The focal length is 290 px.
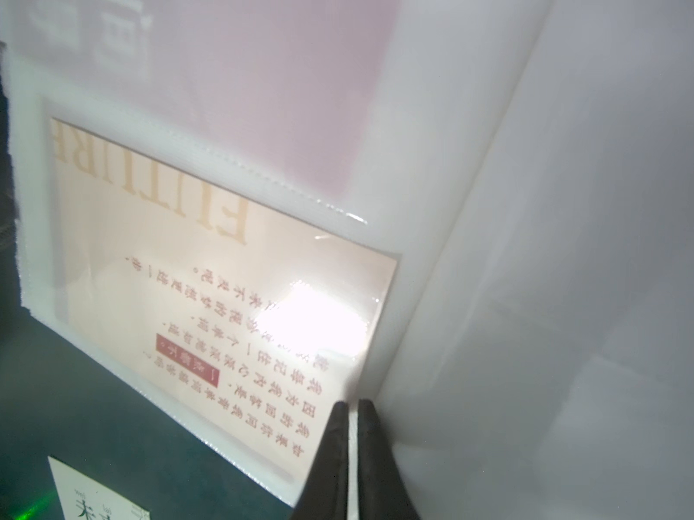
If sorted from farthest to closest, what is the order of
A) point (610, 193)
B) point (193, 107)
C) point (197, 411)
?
point (197, 411) → point (193, 107) → point (610, 193)

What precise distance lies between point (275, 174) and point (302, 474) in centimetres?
11.1

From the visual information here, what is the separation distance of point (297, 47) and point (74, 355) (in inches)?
7.40

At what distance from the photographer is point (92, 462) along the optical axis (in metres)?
0.195

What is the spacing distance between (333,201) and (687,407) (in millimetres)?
99

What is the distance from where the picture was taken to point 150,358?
12.9cm

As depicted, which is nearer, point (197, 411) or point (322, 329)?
point (322, 329)

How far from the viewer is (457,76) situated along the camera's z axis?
67 mm

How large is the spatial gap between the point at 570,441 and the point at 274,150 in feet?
0.374

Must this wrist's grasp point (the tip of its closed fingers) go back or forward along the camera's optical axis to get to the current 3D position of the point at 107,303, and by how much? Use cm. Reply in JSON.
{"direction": "forward", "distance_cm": 3.1}

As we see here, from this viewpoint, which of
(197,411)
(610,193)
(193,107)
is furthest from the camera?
(197,411)

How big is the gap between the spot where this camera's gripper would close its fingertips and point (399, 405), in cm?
1.9

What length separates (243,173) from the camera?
0.088 metres

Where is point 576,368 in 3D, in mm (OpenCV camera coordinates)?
(60, 27, 78)

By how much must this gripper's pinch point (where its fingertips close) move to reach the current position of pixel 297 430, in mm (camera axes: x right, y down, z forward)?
(-19, 13, 19)

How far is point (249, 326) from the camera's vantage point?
0.352ft

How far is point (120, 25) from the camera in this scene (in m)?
0.087

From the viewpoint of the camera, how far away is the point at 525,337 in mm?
80

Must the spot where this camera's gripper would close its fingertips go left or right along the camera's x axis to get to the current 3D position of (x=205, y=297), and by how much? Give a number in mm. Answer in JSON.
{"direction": "left", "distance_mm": 52}

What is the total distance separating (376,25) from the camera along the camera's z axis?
69mm

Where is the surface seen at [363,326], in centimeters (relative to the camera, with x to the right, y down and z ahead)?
(0.5, 2.0, 9.5)

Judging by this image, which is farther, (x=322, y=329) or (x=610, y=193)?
(x=322, y=329)

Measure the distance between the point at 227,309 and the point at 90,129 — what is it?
3.06 inches

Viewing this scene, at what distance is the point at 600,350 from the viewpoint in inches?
2.94

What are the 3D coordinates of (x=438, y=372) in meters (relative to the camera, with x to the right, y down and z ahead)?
(0.028, 0.033, 0.091)

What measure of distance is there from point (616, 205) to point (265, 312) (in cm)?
10.1

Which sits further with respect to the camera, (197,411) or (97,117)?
(197,411)
